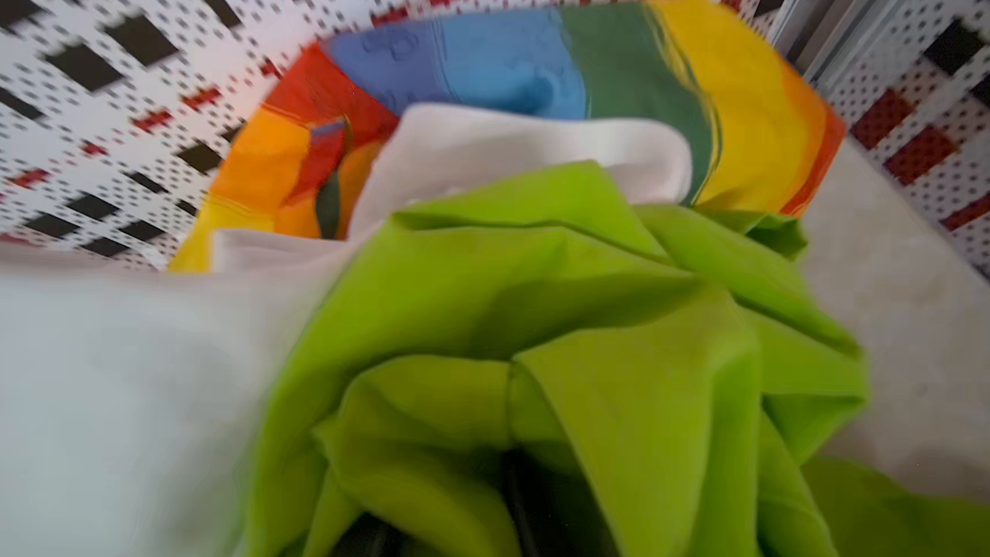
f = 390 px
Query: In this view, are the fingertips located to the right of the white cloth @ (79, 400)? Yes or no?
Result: Yes
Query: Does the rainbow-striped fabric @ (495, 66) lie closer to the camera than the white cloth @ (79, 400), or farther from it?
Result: Farther
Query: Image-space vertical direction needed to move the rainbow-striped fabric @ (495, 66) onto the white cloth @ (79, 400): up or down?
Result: Down
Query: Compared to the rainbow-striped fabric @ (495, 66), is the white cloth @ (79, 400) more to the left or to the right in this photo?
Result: Left
